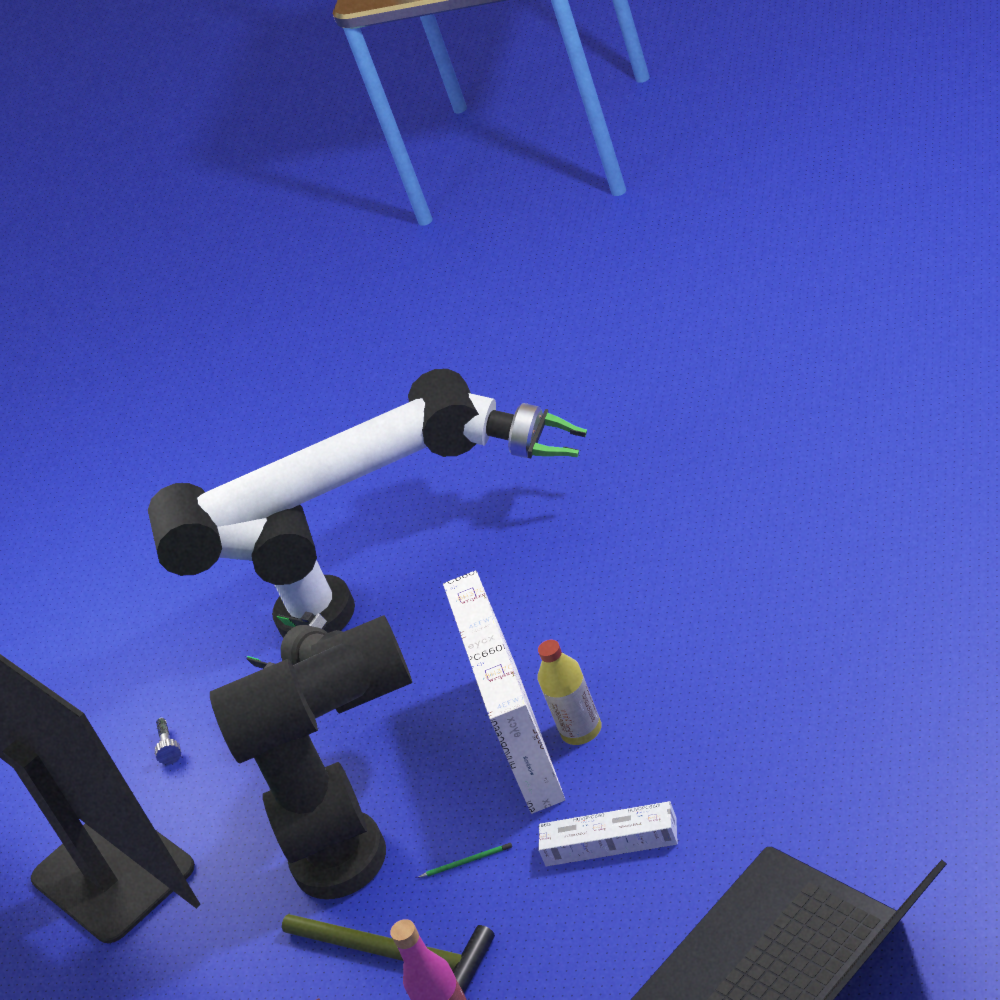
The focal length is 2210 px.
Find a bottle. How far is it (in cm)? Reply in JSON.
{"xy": [423, 967], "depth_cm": 262.0}
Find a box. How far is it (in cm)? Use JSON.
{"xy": [503, 692], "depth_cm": 289.3}
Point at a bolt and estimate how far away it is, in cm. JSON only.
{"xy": [166, 745], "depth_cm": 324.5}
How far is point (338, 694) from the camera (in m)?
2.932
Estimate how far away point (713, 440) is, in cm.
345.2
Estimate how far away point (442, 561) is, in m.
3.428
